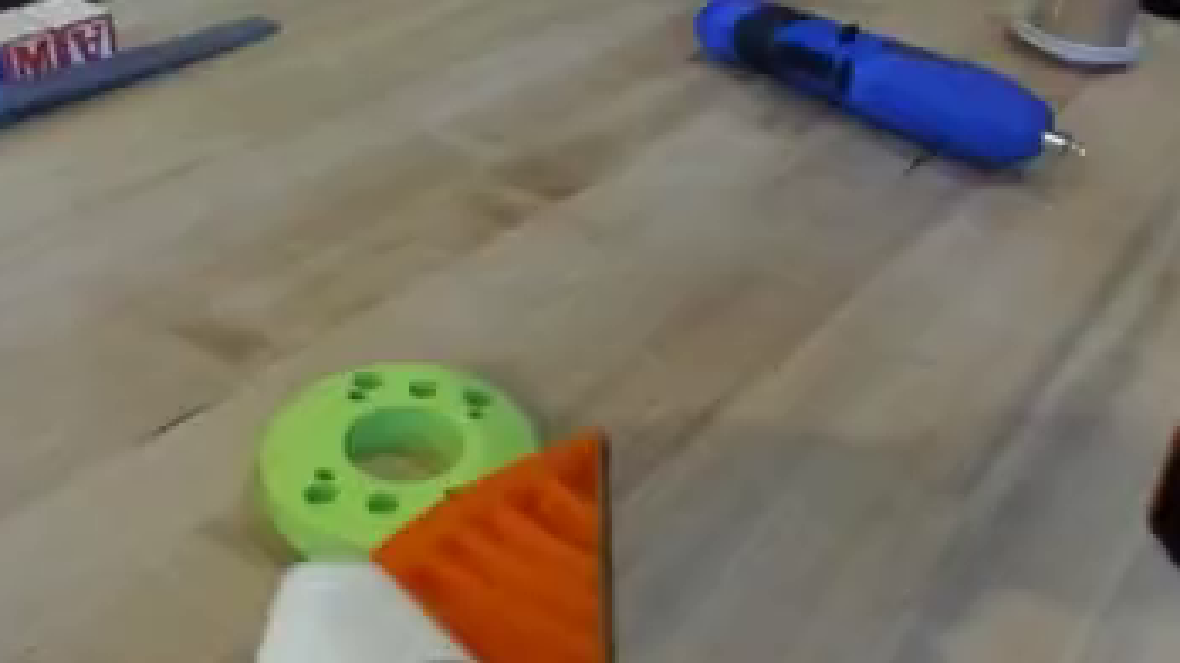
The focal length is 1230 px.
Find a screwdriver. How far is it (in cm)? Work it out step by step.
Location: (917, 93)
Endpoints: (699, 22), (1084, 150)
Size in pixels = √((1084 − 699)² + (150 − 22)²) = 406 px
Real size ≈ 22.2 cm
Distance = focal length × real size / size in pixels = 1230 × 22.2 / 406 = 67.3 cm
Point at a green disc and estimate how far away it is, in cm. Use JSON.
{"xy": [390, 434], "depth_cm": 41.3}
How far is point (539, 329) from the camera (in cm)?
48.6
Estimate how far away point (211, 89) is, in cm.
62.0
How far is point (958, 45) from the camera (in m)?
0.777
